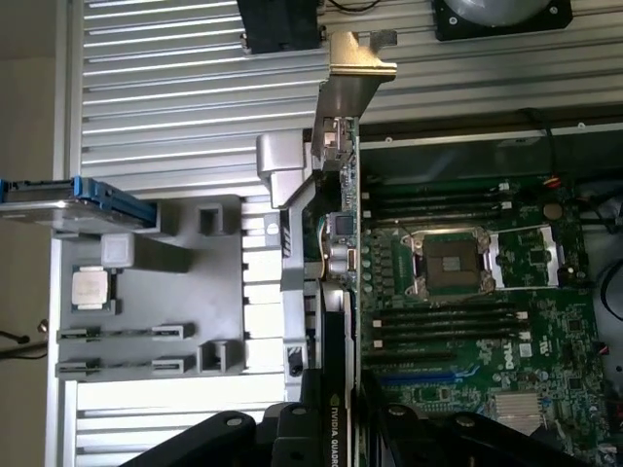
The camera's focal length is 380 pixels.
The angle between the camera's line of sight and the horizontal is 81°.
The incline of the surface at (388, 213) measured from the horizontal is 3°.
